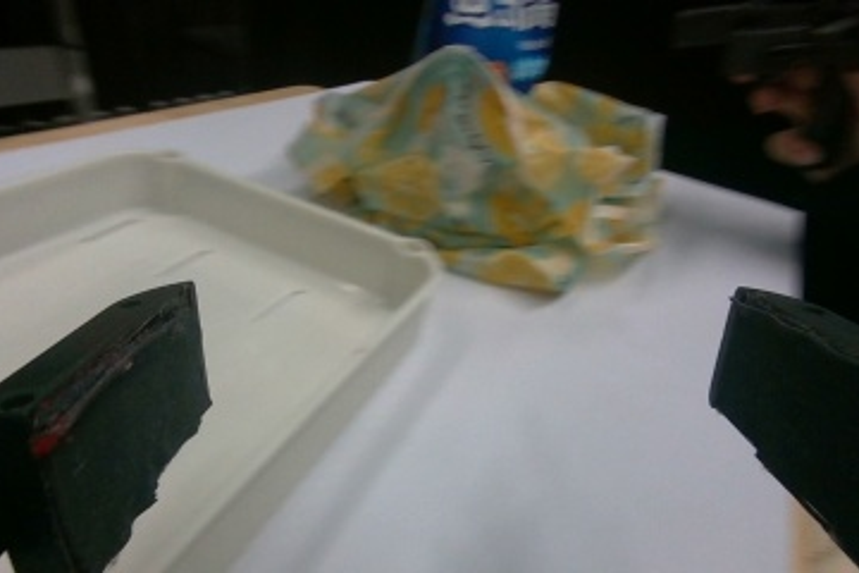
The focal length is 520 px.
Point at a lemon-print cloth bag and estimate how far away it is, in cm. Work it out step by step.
Location: (509, 175)
Edges: (447, 266), (509, 87)
Apparent span = sqrt((509 - 447)^2 + (266 - 87)^2) = 189 px
Physical span ≈ 10.4 cm
Distance from the camera = focal length * physical span / apparent span = 520 * 10.4 / 189 = 28.6 cm
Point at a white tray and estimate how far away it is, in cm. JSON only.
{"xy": [29, 254], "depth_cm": 25.8}
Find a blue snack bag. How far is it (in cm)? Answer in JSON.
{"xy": [504, 27], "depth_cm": 33.3}
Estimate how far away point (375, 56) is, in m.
1.40
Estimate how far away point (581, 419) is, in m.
0.23
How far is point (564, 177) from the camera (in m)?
0.28
